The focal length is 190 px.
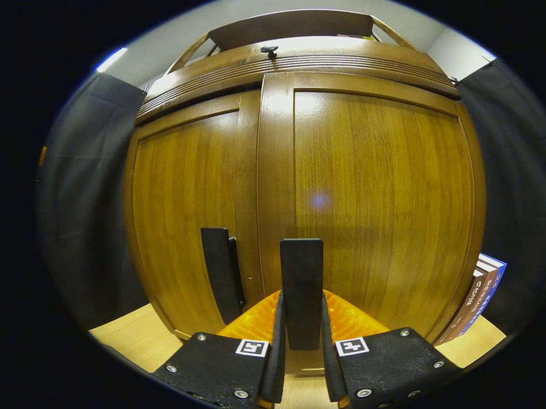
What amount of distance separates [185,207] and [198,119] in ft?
0.472

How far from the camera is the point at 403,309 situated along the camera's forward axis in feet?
0.533

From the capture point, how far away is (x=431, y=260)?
0.152 metres

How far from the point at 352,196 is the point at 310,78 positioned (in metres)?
0.167

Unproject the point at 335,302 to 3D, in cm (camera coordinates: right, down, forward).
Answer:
(4.4, 8.4, 11.2)

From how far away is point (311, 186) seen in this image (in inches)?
7.06

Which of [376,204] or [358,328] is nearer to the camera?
[358,328]

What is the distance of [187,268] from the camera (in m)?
0.242

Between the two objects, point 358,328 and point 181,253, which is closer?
point 358,328

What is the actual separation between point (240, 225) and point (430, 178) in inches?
9.19

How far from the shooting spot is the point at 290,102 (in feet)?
0.566

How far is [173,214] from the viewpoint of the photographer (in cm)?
24.1

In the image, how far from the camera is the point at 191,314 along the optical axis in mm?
257

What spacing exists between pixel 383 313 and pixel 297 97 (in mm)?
330

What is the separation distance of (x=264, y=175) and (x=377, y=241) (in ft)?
0.471

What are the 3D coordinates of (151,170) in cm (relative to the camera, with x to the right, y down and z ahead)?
(-20.5, -6.5, 24.9)

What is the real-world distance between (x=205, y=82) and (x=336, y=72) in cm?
19.3

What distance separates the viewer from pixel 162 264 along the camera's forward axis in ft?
0.838

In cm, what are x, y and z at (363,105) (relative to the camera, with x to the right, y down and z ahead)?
(9.8, -13.0, 16.0)

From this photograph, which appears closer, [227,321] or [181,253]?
[227,321]

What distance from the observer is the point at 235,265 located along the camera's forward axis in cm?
19.9
